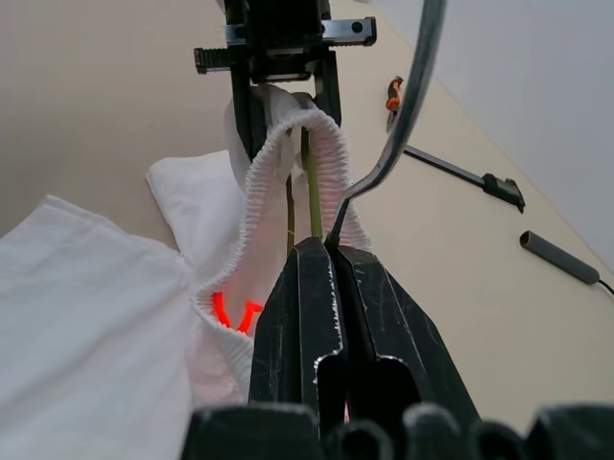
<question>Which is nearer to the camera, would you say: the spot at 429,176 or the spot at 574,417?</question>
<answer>the spot at 574,417</answer>
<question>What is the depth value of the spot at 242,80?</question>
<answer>8.1 inches</answer>
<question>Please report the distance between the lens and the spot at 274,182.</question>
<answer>5.7 inches</answer>
